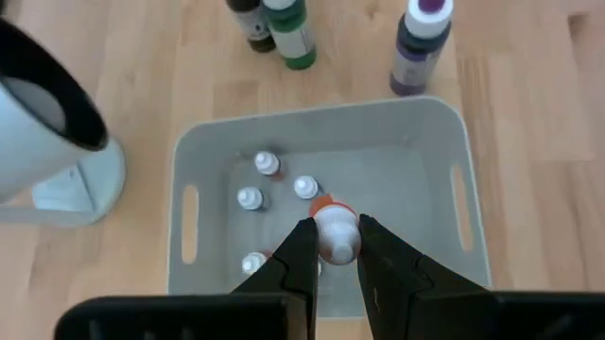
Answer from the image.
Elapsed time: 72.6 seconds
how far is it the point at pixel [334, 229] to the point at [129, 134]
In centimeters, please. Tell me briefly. The distance is about 29.9 centimeters.
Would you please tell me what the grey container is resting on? The grey container is on a light wooden surface.
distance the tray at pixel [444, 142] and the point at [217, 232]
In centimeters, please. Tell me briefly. Around 19.3 centimeters.
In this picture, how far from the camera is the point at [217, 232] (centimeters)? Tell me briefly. Roughly 26.0 centimeters.
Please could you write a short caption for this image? A gripper holding a small white-topped item over a grey bin.
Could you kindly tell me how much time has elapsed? The elapsed time is 72.6 seconds.
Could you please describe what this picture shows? A black gripper holds a small white-topped object above a grey container with several small white-capped items in it, on a wooden surface with a few bottles and a white object nearby.
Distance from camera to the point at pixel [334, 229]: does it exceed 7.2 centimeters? Yes
